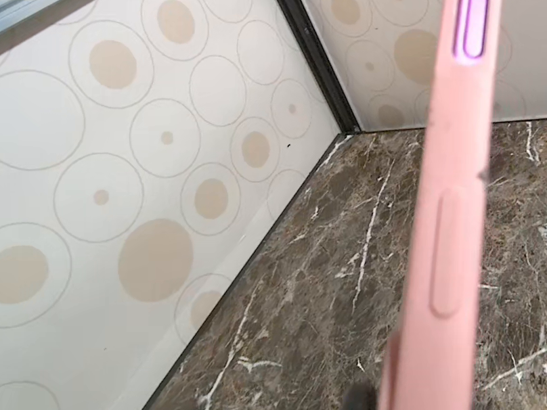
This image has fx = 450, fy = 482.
Seen from the camera, point (214, 389) lies at a depth of 61.5 cm.
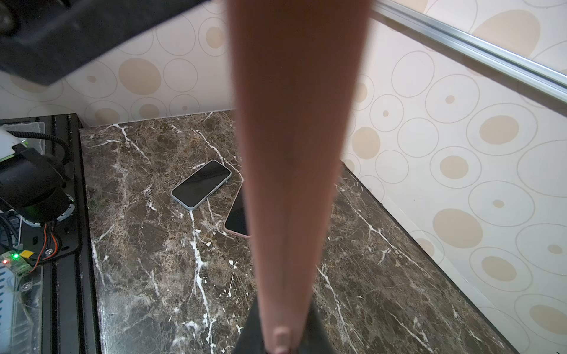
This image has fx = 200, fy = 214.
Seen from the camera, point (406, 155) lies at a depth of 59.0 cm.
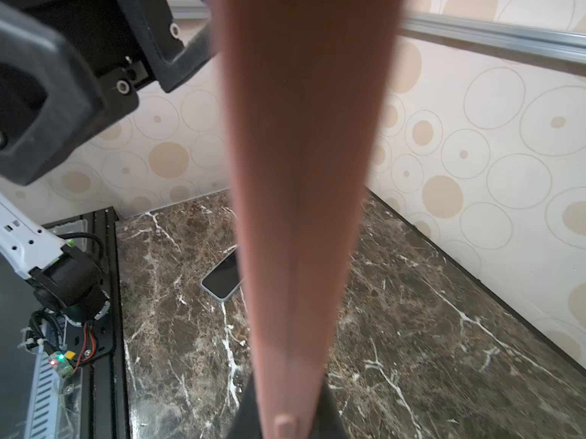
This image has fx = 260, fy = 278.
Seen from the camera, point (403, 112) lies at a depth of 68.1 cm.
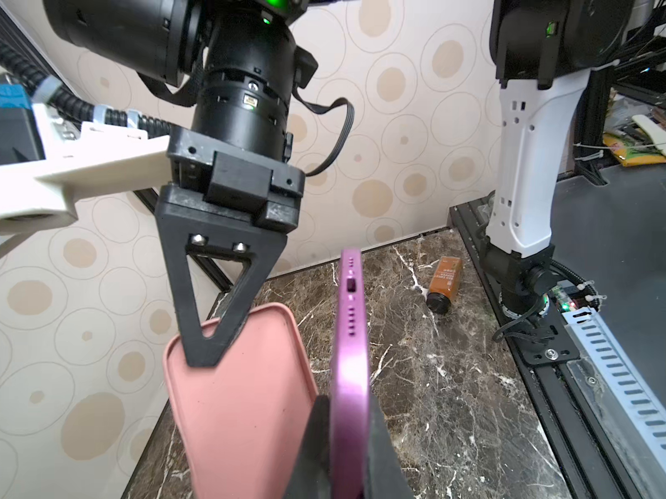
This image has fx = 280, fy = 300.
Seen from the camera, point (107, 294) lies at a depth of 62.7 cm.
